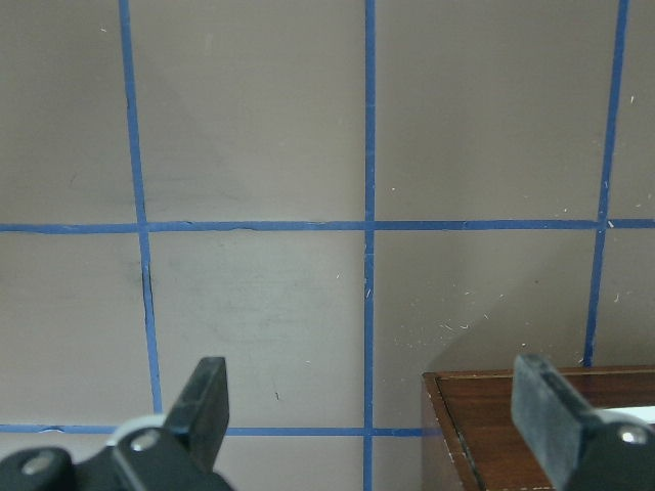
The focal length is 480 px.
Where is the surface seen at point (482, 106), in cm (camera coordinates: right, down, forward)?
(14.5, -13.6, 47.4)

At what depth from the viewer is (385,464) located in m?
0.547

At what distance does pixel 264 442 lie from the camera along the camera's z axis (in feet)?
1.789

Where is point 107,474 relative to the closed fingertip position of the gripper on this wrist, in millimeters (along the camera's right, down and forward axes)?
(-56, 7, -66)

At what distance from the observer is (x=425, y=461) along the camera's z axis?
51.5 cm

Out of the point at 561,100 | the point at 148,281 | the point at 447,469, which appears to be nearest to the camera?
the point at 447,469

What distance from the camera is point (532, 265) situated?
1.646 feet

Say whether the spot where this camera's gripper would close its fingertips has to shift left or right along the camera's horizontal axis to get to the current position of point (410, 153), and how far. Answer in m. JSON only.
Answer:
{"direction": "right", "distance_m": 0.064}

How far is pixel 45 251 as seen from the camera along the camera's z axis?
1.673 ft

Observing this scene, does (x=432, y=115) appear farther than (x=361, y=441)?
No

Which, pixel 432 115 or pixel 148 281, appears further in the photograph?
pixel 148 281

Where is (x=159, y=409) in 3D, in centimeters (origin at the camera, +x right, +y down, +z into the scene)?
(-20.0, 18.7, 54.1)

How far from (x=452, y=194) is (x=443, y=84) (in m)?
0.109

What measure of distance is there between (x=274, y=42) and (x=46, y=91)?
0.773 feet

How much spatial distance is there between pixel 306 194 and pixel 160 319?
0.211 m

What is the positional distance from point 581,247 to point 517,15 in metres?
0.240

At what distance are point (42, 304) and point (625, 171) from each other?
0.630 metres

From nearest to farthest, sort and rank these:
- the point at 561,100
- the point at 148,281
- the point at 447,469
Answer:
the point at 447,469, the point at 561,100, the point at 148,281

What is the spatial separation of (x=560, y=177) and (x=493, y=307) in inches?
5.90

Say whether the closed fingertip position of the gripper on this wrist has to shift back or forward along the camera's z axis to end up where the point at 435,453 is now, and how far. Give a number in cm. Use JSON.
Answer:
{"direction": "forward", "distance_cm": 28.9}

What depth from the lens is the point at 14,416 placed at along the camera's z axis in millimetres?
547

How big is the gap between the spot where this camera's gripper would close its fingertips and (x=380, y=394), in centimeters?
39.6

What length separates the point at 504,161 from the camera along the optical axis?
483mm

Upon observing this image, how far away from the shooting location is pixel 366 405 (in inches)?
21.05

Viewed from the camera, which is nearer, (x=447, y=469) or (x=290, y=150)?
(x=447, y=469)

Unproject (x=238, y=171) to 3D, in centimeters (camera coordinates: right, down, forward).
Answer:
(-9.9, -7.5, 49.0)

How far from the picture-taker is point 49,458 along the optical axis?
93 millimetres
